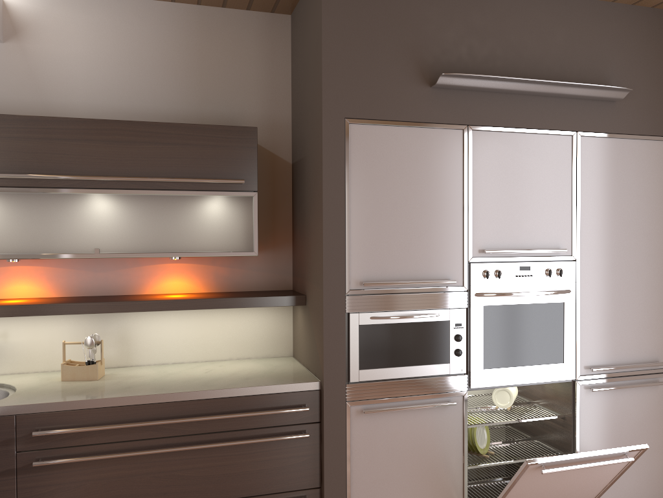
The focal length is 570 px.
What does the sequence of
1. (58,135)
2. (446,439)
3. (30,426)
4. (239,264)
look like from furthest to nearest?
1. (239,264)
2. (446,439)
3. (58,135)
4. (30,426)

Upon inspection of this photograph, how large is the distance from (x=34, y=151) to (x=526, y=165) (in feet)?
7.23

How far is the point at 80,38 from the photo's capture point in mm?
2727

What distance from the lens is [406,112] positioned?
256 cm

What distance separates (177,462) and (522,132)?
7.00ft

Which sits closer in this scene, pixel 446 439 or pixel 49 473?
pixel 49 473

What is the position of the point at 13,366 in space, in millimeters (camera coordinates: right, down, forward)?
(-1476, 546, 2668)

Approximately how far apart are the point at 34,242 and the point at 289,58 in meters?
1.54

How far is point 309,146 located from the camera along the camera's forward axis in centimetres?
266

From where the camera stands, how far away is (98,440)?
2.26 metres

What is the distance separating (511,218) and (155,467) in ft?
6.29

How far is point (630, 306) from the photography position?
116 inches

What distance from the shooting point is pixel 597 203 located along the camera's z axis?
9.42ft

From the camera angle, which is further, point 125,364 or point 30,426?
point 125,364

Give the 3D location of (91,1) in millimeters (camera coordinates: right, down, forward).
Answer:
(-1143, -1177, 2737)

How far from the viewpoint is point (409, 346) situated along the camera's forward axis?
259 centimetres

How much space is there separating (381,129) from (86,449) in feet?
5.86

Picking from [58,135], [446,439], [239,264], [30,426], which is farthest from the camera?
[239,264]

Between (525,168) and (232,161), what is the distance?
1.39 m

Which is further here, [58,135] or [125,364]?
[125,364]

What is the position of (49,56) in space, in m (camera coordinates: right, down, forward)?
(-1.32, -0.90, 2.69)

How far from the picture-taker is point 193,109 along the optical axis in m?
2.88

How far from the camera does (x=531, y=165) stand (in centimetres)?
276
